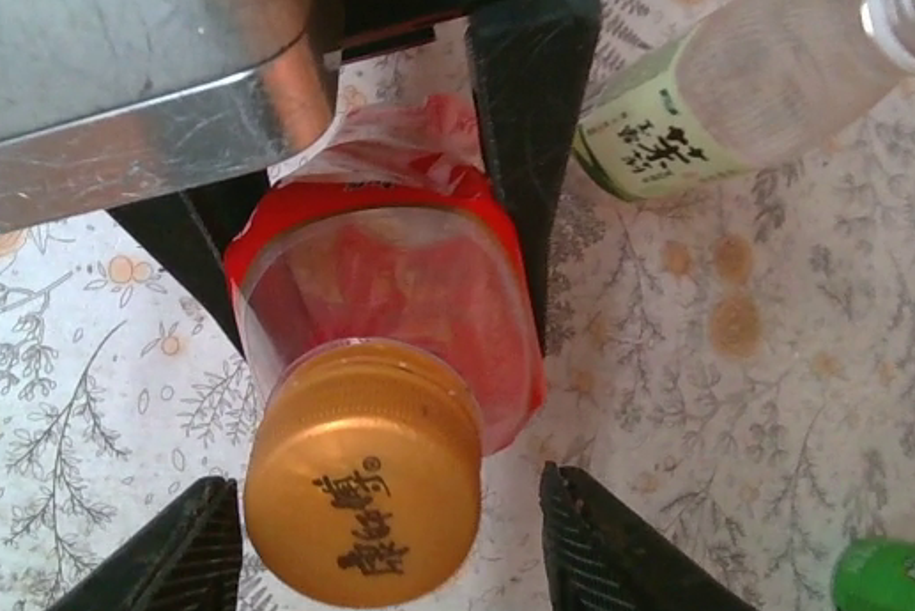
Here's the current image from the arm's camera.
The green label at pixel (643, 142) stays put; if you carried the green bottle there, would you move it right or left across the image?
left
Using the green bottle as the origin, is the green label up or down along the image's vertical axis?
up
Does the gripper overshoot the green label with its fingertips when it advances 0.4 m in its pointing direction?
yep
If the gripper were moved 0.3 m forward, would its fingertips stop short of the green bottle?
nope
